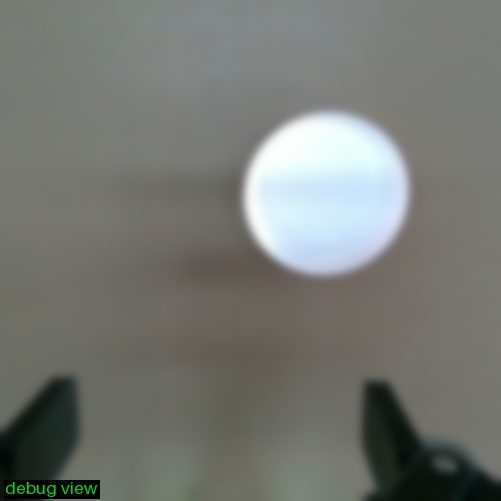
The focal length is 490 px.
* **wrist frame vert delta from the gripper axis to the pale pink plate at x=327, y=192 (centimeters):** 4.0 up
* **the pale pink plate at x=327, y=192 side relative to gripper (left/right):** right
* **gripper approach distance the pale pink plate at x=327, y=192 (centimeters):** 40.1
